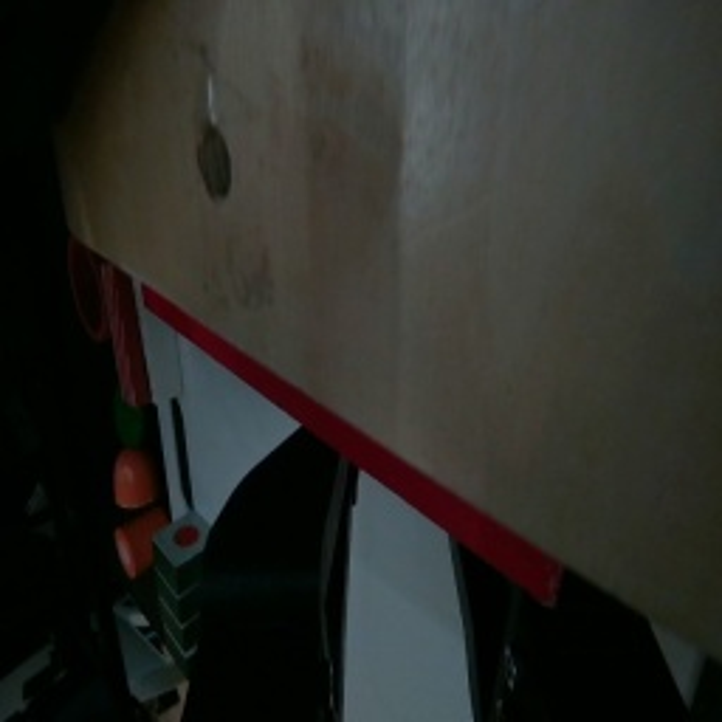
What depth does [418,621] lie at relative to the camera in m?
0.241

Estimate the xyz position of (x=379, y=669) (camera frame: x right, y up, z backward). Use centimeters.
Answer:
(1.2, -14.3, -27.5)

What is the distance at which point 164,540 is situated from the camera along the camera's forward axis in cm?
37.8

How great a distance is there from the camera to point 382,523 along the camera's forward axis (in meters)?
0.245

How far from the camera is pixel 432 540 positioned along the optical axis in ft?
0.727

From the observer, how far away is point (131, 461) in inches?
17.27

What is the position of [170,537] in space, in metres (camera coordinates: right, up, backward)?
(-0.164, -0.113, -0.382)

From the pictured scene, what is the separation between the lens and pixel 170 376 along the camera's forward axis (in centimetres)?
37.5

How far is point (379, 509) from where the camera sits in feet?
0.805

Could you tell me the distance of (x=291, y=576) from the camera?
7.3 centimetres

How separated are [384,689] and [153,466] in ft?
0.983

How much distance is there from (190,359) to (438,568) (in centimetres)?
24.2

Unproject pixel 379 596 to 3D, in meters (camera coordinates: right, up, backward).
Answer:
(0.011, -0.103, -0.261)

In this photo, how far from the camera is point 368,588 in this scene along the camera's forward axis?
26.6cm

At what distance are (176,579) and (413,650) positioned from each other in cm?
21.6
